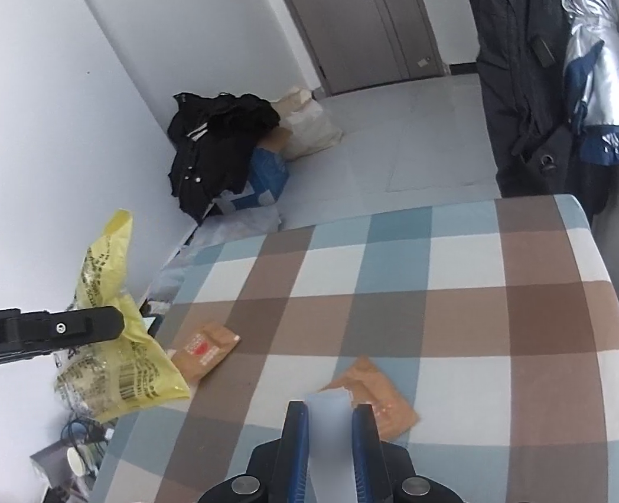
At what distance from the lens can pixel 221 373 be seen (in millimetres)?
302

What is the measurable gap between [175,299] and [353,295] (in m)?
0.23

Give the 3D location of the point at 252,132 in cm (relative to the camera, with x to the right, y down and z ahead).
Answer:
(-21.2, -44.6, 129.7)

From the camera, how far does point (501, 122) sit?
39.4 centimetres

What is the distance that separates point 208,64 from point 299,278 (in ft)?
5.29

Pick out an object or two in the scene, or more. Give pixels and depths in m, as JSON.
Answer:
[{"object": "red heart", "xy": [204, 350], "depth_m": 0.327}]

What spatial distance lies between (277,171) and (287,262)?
1193 mm

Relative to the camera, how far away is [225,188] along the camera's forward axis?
119.3 centimetres

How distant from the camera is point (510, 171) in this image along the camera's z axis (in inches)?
16.59

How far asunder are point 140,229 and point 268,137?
0.59m

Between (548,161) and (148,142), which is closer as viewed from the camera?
(548,161)

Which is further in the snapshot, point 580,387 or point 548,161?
point 548,161

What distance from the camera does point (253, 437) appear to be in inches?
9.57

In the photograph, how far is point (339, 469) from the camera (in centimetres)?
11.3

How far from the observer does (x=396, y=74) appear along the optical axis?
88.52 inches

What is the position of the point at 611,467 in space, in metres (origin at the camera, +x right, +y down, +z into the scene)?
(0.171, 0.112, 0.123)

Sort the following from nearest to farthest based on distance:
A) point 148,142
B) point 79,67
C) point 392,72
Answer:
point 79,67, point 148,142, point 392,72

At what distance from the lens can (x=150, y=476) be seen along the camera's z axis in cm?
24.4
